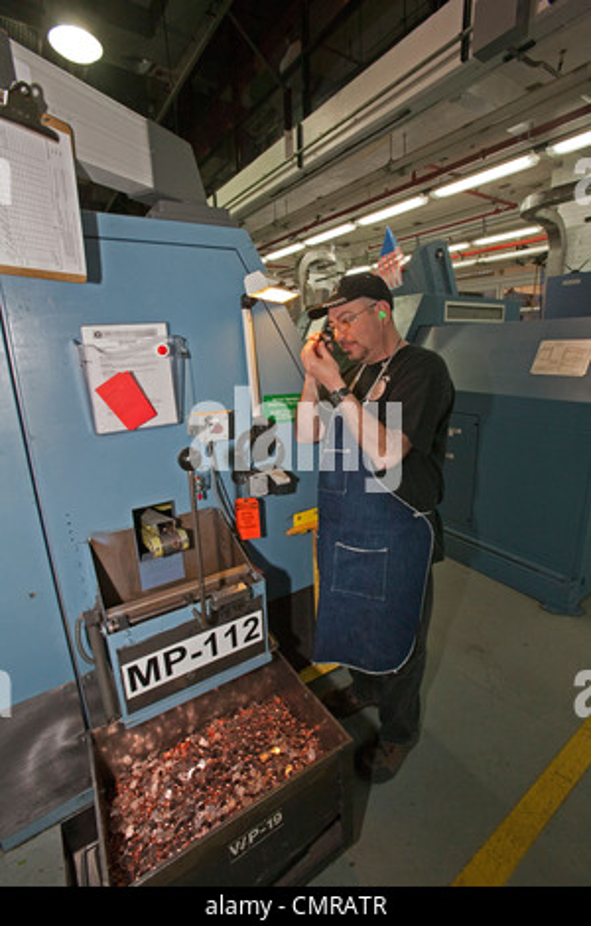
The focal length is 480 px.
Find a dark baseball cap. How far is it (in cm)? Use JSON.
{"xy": [353, 292], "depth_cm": 142.2}
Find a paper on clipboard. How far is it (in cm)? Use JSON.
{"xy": [129, 365], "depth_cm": 128.9}
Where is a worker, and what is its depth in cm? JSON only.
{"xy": [375, 507], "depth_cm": 144.0}
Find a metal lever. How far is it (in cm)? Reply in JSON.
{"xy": [196, 525], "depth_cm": 130.5}
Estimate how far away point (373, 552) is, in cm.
145.6
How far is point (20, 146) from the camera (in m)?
1.092
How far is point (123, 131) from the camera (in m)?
1.551
